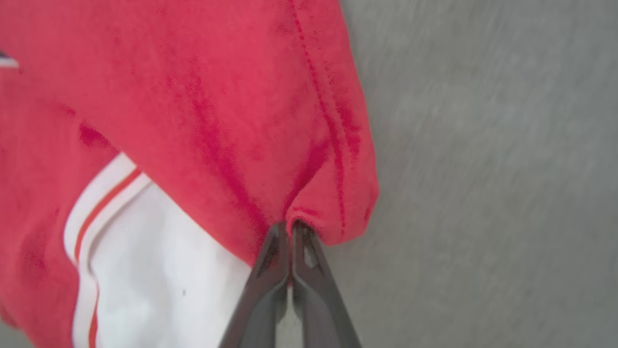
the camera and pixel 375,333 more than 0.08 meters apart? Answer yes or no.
Yes

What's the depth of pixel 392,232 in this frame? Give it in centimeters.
It's roughly 14.9 centimeters from the lens.

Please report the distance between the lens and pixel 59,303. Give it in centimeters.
It's 16.1 centimeters away.

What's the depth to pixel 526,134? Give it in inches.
It's 5.5 inches away.

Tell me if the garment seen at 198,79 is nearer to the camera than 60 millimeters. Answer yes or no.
No

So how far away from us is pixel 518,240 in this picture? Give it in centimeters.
It's 14.6 centimeters away.

